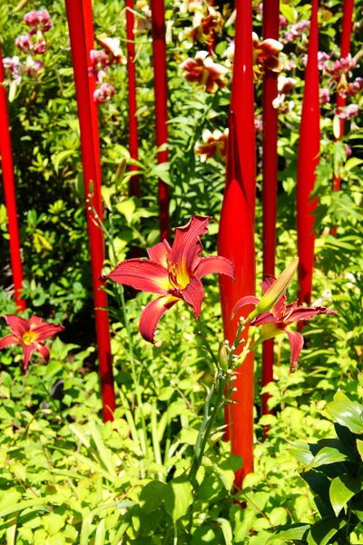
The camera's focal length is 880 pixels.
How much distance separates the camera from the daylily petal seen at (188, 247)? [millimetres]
approx. 1174 millimetres
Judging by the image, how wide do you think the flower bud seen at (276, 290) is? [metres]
approx. 0.019 metres
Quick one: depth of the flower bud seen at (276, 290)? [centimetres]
approx. 112.3 centimetres
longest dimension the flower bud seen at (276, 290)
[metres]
approx. 0.098 metres
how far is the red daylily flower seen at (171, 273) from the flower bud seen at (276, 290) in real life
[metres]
approx. 0.152 metres
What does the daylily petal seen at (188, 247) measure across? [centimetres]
approx. 3.8 centimetres
